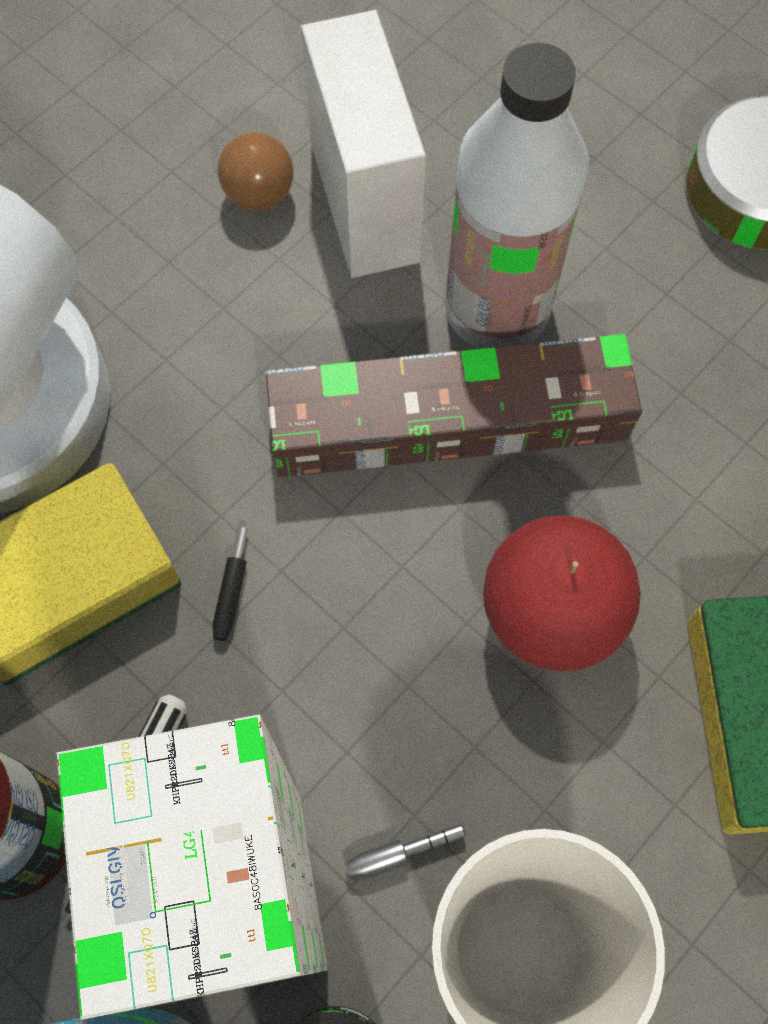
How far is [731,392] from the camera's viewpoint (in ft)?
2.087

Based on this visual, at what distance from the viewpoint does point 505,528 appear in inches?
23.93

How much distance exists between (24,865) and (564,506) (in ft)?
1.025

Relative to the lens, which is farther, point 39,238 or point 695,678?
point 695,678

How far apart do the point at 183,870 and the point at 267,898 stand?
1.07 inches

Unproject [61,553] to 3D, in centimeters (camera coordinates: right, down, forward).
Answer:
(-15.6, 2.0, 56.6)

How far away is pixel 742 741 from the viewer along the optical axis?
0.535 m

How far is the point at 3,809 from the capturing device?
449 mm

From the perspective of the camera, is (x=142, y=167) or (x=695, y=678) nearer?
(x=695, y=678)

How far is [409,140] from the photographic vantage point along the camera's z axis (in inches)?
22.77

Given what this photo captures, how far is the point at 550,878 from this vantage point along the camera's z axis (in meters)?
0.507

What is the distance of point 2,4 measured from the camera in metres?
0.732

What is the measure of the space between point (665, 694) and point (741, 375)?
185 millimetres

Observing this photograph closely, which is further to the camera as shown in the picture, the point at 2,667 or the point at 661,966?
the point at 2,667

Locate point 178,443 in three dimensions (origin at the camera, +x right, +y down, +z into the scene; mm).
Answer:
(-110, -37, 625)

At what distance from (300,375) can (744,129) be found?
29.0cm

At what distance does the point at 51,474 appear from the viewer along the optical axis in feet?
1.956

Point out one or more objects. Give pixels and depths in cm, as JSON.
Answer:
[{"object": "ball", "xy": [255, 171], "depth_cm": 64.1}, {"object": "box", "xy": [364, 142], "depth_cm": 57.8}]
